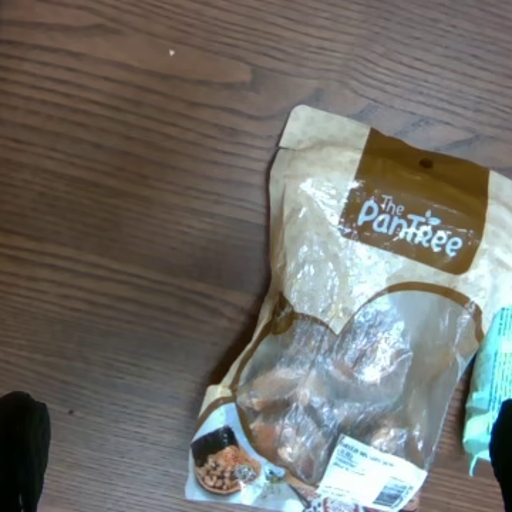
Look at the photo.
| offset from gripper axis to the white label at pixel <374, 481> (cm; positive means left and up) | (-6.0, -14.6) |
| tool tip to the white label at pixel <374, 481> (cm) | 18.6 |
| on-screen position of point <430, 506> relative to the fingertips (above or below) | below |
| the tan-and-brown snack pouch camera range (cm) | 23.3 |
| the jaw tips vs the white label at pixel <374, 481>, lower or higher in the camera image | higher |
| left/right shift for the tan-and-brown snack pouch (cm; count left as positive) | -7.4 |
